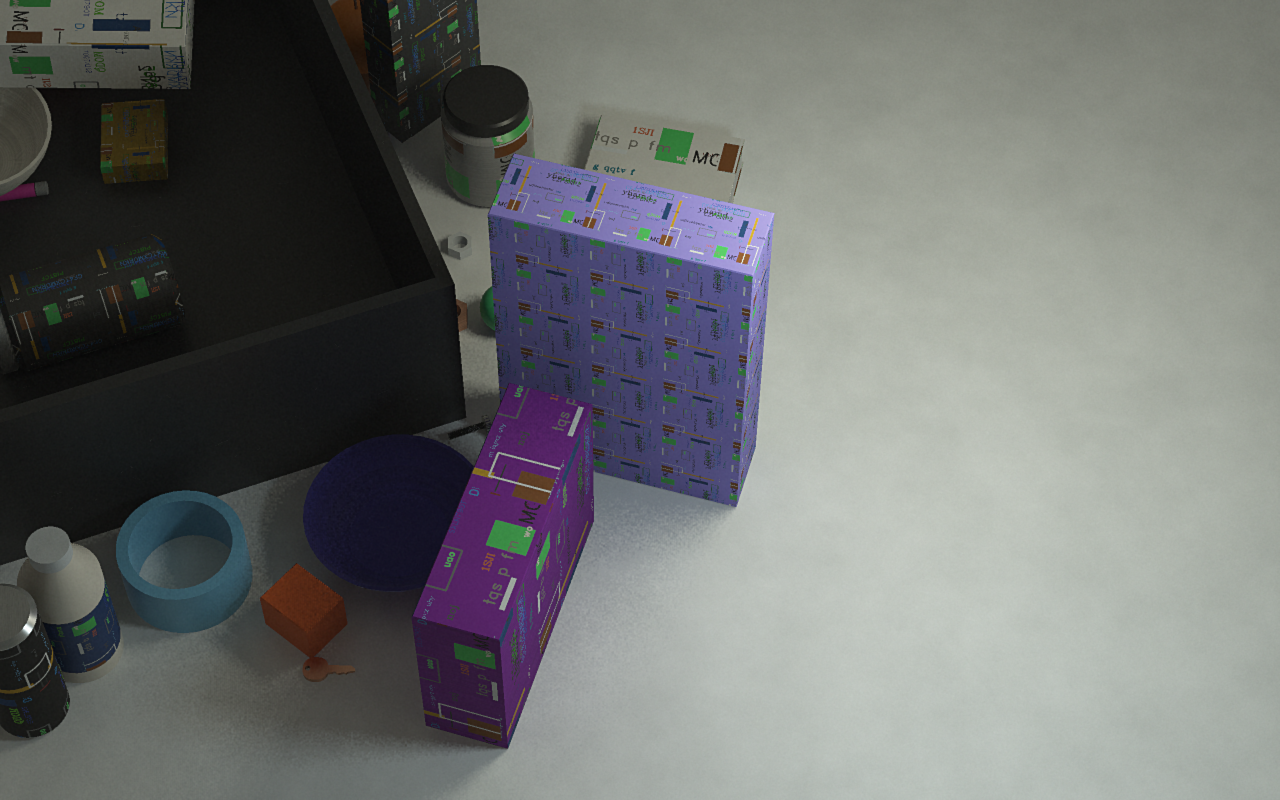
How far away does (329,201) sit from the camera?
6.855ft

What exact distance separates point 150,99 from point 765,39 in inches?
20.98

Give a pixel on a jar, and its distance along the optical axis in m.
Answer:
(484, 130), 2.010 m

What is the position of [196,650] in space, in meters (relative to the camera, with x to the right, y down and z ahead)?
(-0.325, 0.184, 1.847)

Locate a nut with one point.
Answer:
[460,240]

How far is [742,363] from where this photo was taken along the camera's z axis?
1.770m

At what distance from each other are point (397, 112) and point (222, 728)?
56.5 cm

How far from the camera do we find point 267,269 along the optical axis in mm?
2048

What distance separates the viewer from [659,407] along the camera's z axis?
184.4 centimetres

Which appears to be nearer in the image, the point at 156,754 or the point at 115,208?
the point at 156,754

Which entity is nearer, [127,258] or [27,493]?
[27,493]

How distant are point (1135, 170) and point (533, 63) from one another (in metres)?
0.522

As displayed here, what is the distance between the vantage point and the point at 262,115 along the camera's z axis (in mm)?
2143

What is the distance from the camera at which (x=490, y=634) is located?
1.678 metres

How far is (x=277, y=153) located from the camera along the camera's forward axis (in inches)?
83.42

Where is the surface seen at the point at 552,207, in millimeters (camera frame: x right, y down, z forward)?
(-60, -131, 1720)

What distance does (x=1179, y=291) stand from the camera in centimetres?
204.5

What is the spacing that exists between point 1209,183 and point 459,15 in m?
0.641

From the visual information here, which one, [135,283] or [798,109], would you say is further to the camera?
[798,109]
